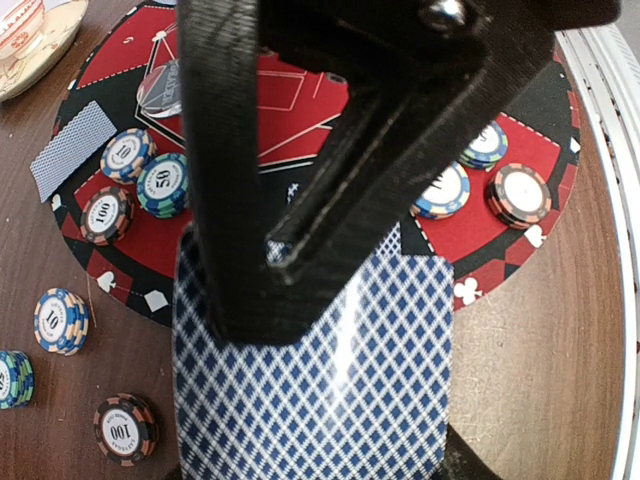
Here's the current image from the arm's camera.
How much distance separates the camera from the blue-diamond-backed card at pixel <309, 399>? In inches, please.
Approximately 2.5 in.
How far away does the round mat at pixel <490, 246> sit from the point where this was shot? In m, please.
The depth is 0.176 m.
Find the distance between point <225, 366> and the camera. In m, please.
I'd estimate 0.061 m.
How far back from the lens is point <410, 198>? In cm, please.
Point <410, 198> sits about 5.5 cm away.
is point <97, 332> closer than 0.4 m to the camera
yes
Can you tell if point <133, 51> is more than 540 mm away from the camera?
no
